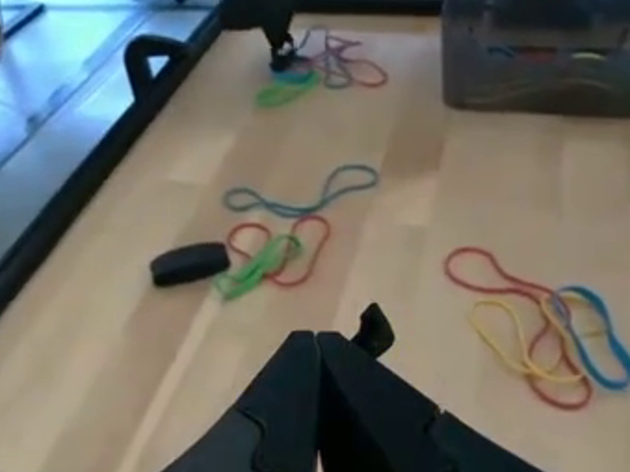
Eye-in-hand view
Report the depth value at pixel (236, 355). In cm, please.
38.9 cm.
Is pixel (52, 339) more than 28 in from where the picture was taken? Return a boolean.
False
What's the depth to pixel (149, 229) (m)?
0.483 m.
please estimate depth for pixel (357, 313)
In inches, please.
16.2 in.
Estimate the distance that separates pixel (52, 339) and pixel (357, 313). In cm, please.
21.3 cm.
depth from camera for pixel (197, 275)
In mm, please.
436 mm.
